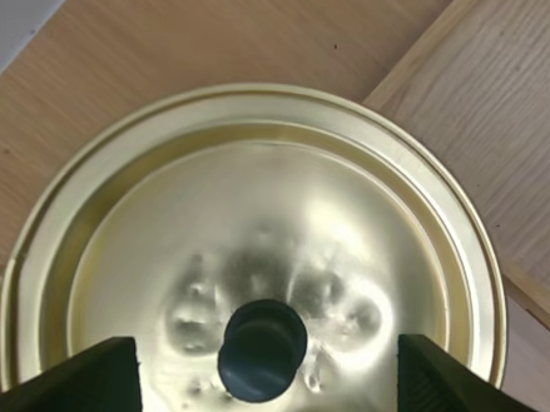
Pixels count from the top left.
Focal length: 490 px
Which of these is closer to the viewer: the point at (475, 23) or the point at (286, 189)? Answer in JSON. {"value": "point at (286, 189)"}
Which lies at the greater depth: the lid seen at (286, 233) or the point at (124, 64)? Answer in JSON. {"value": "point at (124, 64)"}
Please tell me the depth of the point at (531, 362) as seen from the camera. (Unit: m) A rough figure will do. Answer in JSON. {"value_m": 0.23}
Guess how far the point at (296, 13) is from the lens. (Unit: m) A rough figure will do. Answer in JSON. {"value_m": 0.25}
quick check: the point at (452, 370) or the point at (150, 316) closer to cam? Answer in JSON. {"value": "point at (452, 370)"}
